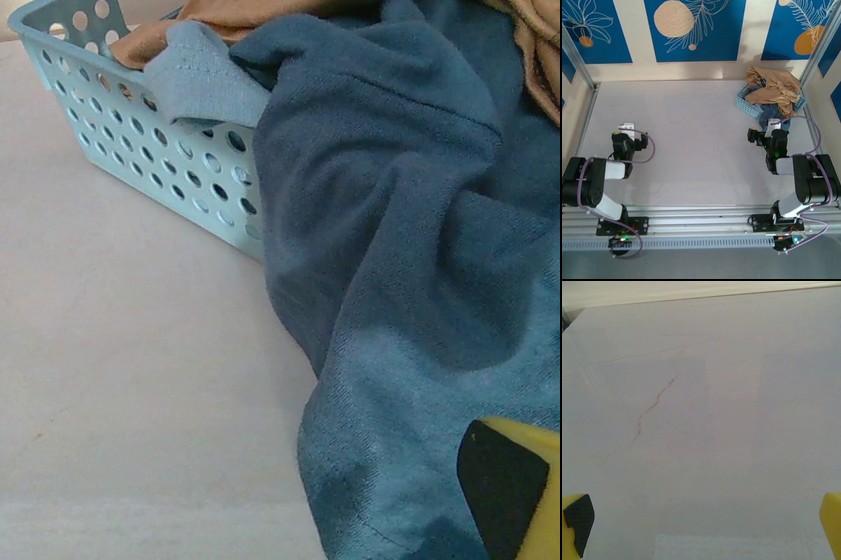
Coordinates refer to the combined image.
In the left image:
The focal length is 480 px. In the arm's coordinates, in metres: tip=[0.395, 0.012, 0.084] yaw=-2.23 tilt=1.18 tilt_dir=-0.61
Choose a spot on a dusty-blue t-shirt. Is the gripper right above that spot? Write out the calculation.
Dusty-blue t-shirt: pixel (416, 281)
Going straight down, the gripper lands at: (252, 526)
Gap right in the image ≈ 0.045 m
Gap up in the image ≈ 0.034 m
Image right, in the arm's axes = (cos(yaw), sin(yaw)) = (cos(-2.23), sin(-2.23)) = (-0.612, -0.790)
Image up, in the arm's axes = (-sin(yaw), cos(yaw)) = (0.790, -0.612)
Move = gap right × image right + gap up × image up = 0.045 × (-0.612, -0.790) + 0.034 × (0.790, -0.612) = (-0.001, -0.056) m
Goal = tip + move = (0.395, 0.012) + (-0.001, -0.056) = (0.394, -0.044) m
Length of the move = √((-0.001)² + (-0.056)²) = 0.056 m
Lined up (within 0.02 m)? 0.056 ≥ 0.02, so no
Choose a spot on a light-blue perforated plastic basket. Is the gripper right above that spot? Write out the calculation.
Light-blue perforated plastic basket: pixel (112, 111)
Going straight down, the gripper lands at: (252, 526)
Gap right in the image ≈ -0.051 m
Gap up in the image ≈ 0.151 m
Image right, in the arm's axes = (cos(yaw), sin(yaw)) = (cos(-2.23), sin(-2.23)) = (-0.612, -0.790)
Image up, in the arm's axes = (-sin(yaw), cos(yaw)) = (0.790, -0.612)
Move = gap right × image right + gap up × image up = -0.051 × (-0.612, -0.790) + 0.151 × (0.790, -0.612) = (0.151, -0.052) m
Goal = tip + move = (0.395, 0.012) + (0.151, -0.052) = (0.546, -0.040) m
Length of the move = √(0.151² + (-0.052)²) = 0.160 m
Lined up (within 0.02 m)? 0.160 ≥ 0.02, so no
